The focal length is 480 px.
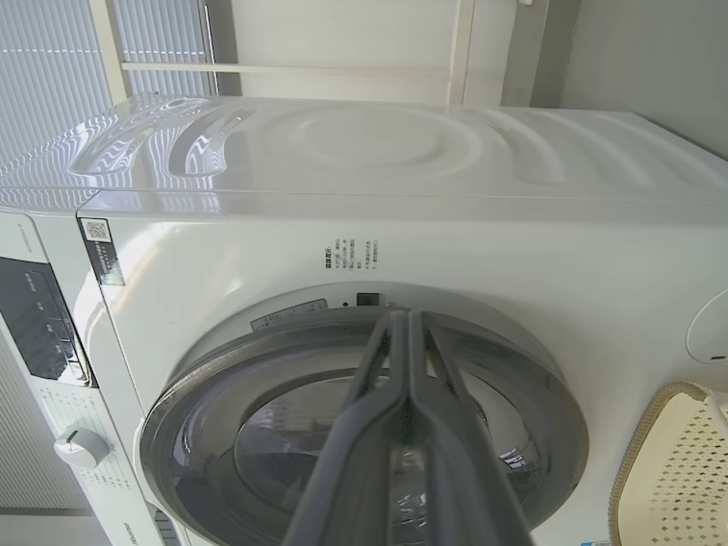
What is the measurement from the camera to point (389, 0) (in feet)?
3.331

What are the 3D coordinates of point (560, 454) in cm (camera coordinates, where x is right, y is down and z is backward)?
(19.2, 17.7, -45.2)

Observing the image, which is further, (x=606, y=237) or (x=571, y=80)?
(x=571, y=80)

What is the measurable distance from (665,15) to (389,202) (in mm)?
585

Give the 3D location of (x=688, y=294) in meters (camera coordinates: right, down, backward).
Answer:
(0.303, 0.021, -0.415)

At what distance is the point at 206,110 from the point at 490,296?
1.522ft

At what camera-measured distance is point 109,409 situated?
51.0cm

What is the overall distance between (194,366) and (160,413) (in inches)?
2.74

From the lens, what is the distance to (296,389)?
458mm

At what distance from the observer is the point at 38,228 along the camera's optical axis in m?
0.398

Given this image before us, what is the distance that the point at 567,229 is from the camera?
0.380m

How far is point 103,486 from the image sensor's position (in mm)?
585

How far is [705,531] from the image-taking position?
0.539 m

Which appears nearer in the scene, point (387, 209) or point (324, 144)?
point (387, 209)

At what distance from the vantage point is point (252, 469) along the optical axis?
1.773 feet

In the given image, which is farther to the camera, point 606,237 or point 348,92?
point 348,92

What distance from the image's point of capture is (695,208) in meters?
0.402

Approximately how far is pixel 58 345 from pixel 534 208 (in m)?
0.467

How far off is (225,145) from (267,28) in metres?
0.691

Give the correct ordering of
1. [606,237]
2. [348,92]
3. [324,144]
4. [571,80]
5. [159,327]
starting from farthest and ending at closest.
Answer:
1. [348,92]
2. [571,80]
3. [324,144]
4. [159,327]
5. [606,237]

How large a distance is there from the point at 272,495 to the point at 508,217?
42.6 cm

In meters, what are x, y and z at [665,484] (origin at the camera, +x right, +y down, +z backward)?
(0.362, 0.256, -0.545)

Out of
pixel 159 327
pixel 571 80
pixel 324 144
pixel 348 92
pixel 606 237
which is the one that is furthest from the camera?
pixel 348 92
